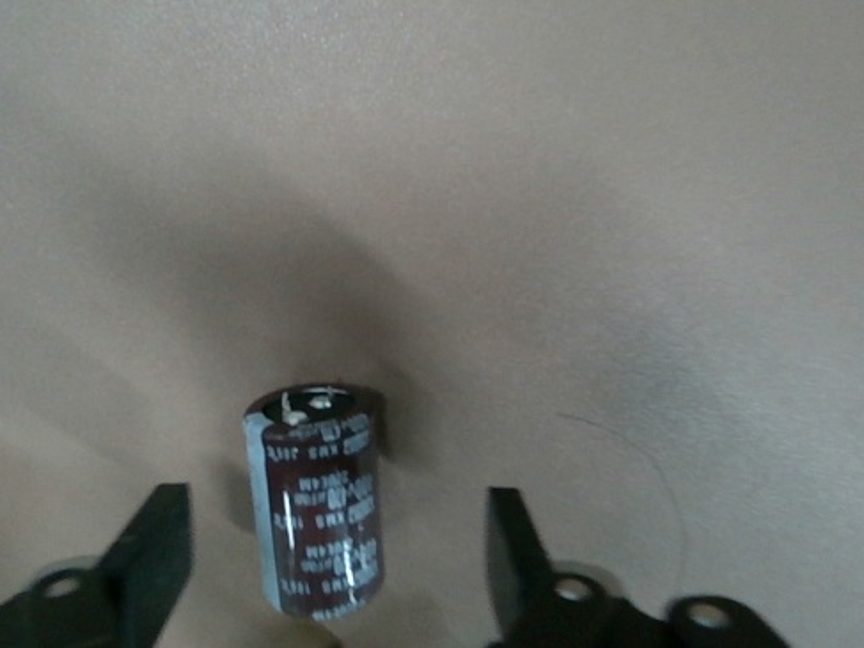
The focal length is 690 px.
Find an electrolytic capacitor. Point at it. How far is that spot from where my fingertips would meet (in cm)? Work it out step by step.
Where the fingertips would meet: pixel (336, 539), depth ≈ 16.4 cm
Electrolytic capacitor: pixel (316, 505), depth ≈ 15.1 cm
Ahead = object depth - fingertip depth = 15.1 - 16.4 = -1.3 cm
Right of the fingertips ≈ -0.4 cm
Down from the fingertips ≈ -1.3 cm
Distance = √(ahead² + right² + down²) = √((-1.3)² + (-0.4)² + (-1.3)²) = 1.9 cm
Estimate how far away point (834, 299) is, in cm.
17.1
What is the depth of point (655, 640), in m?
0.106
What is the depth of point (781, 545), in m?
0.185
